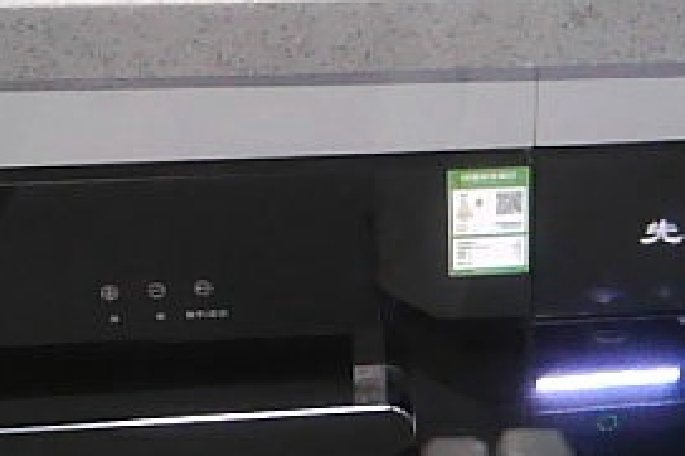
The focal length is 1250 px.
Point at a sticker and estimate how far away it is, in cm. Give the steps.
Pixel: (492, 197)
Edge pixels: (449, 221), (527, 221)
Apparent size = 527 - 449 = 78 px
True size ≈ 4.2 cm
Depth = focal length × true size / apparent size = 1250 × 4.2 / 78 = 67.3 cm
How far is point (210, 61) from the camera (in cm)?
60.9
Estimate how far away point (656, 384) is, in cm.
73.7
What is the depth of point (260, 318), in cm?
68.8
